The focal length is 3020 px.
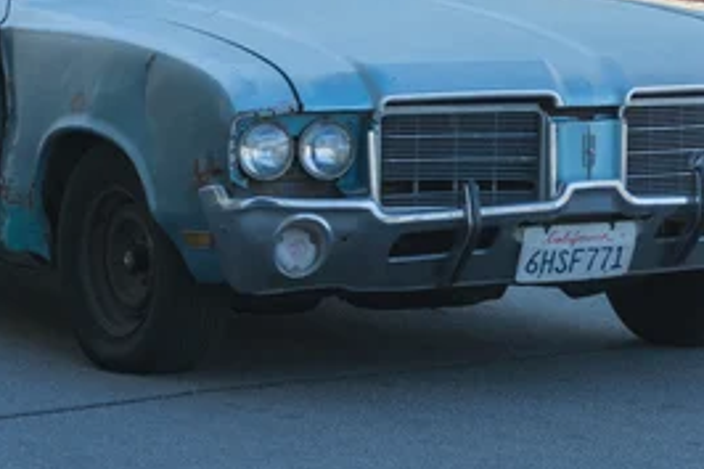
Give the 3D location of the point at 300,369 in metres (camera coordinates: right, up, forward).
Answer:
(-0.15, -0.38, 8.55)

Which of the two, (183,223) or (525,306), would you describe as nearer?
(183,223)

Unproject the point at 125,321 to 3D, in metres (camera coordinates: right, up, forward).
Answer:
(-0.62, -0.24, 8.33)

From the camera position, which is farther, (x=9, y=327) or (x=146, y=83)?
(x=9, y=327)

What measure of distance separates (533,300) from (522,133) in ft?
6.79

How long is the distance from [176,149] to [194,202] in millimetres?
154

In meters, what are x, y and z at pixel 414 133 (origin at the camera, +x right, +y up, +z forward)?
(0.16, 0.26, 7.74)

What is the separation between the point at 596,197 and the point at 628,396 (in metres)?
0.62

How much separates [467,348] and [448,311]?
0.71 metres

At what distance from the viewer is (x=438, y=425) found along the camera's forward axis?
7.77 meters

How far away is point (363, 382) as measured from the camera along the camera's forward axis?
8366 millimetres

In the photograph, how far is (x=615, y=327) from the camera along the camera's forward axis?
938 centimetres

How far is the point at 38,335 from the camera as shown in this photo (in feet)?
30.1

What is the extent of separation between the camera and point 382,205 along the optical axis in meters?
7.70

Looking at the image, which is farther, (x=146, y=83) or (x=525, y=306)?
(x=525, y=306)

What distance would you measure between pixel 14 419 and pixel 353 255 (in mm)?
996

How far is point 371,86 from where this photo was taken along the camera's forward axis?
25.1 ft

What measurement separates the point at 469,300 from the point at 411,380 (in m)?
0.35

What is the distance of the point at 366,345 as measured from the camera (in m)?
8.98

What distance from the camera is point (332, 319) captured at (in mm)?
9463

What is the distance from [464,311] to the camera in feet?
31.6
